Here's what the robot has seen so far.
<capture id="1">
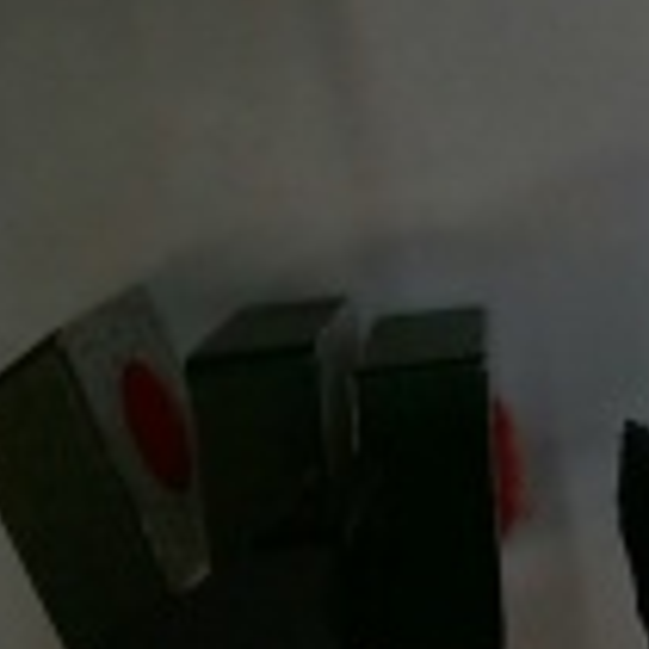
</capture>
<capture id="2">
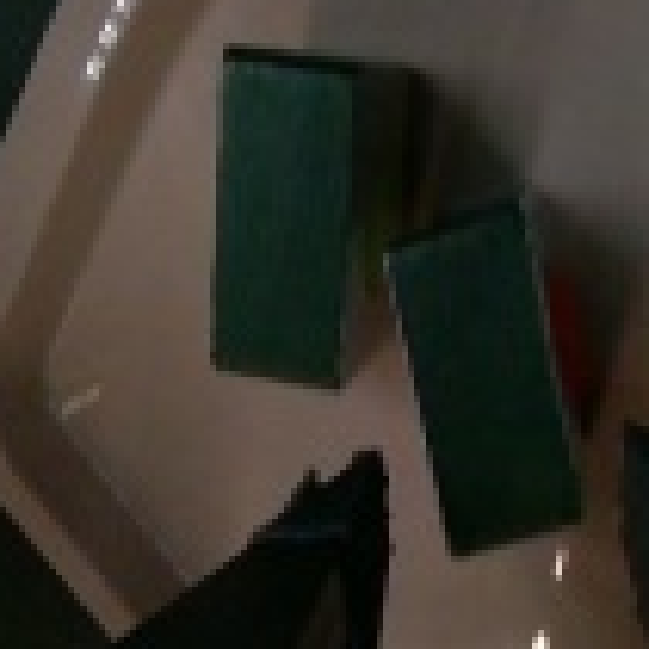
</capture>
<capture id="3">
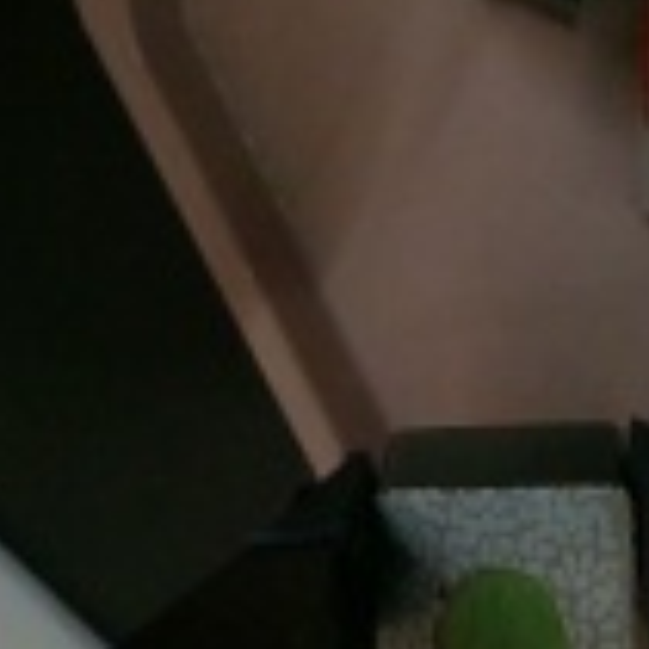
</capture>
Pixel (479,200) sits 17.6 cm from the camera.
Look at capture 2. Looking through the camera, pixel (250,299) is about 13.3 cm away.
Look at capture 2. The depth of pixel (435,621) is 17.4 cm.
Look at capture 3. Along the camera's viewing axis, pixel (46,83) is 18.8 cm out.
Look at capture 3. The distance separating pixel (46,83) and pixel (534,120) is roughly 9.0 cm.
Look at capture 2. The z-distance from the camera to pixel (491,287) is 12.5 cm.
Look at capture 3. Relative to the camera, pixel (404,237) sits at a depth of 18.0 cm.
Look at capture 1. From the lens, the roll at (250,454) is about 15.7 cm away.
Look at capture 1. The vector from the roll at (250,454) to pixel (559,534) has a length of 6.6 cm.
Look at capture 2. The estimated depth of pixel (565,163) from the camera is 15.9 cm.
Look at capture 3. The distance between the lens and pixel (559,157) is 17.1 cm.
